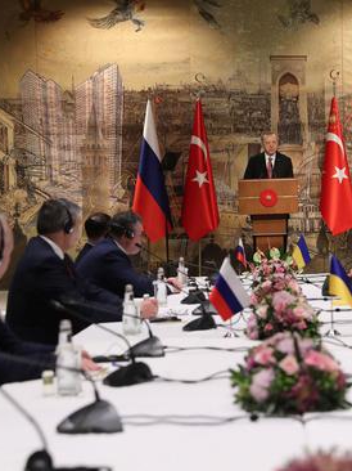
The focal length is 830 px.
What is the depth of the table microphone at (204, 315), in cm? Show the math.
Opposite edges: (183, 326), (217, 326)
Real size across the line of sight ≈ 19.0 cm
Size in pixels = 217 - 183 = 34 px
Depth = focal length · real size / size in pixels = 830 · 19.0 / 34 = 463.8 cm
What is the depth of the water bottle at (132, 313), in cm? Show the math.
Opposite edges: (128, 284), (132, 336)
Real size across the line of sight ≈ 28.0 cm
Size in pixels = √((132 - 128)² + (336 - 284)²) = 52 px
Depth = focal length · real size / size in pixels = 830 · 28.0 / 52 = 446.9 cm
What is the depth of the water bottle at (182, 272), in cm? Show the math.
Opposite edges: (181, 256), (181, 288)
Real size across the line of sight ≈ 31.4 cm
Size in pixels = 288 - 256 = 32 px
Depth = focal length · real size / size in pixels = 830 · 31.4 / 32 = 814.4 cm
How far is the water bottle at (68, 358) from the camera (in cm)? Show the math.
Opposite edges: (67, 320), (68, 396)
Real size across the line of sight ≈ 27.2 cm
Size in pixels = √((68 - 67)² + (396 - 320)²) = 76 px
Depth = focal length · real size / size in pixels = 830 · 27.2 / 76 = 297.1 cm
